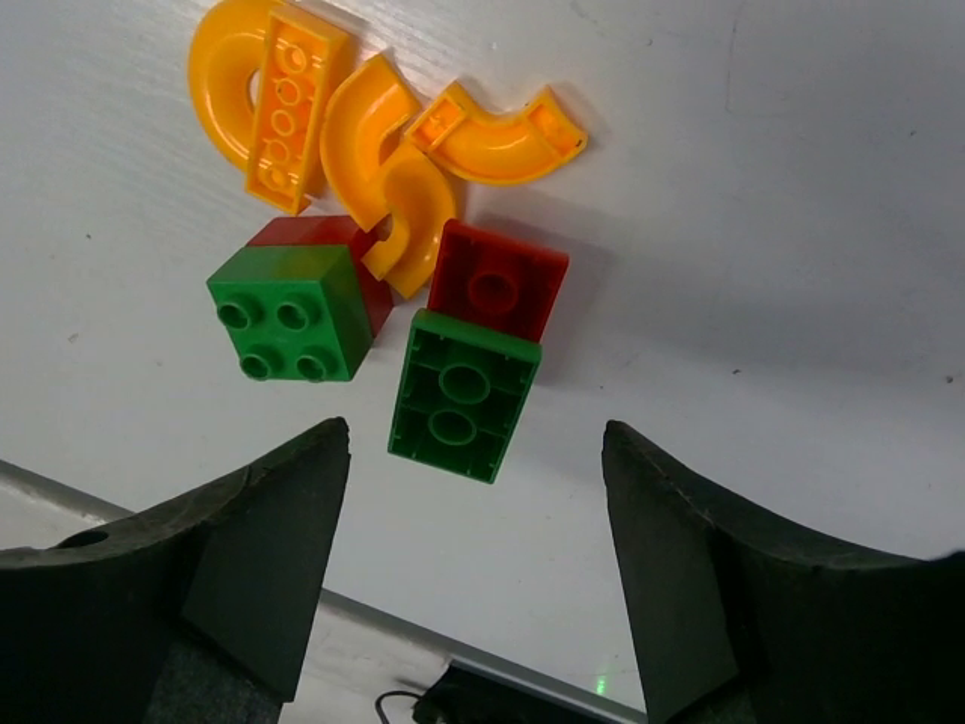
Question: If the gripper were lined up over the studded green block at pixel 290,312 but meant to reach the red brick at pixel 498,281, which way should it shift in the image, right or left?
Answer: right

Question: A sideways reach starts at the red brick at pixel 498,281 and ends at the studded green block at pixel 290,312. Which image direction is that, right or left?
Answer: left

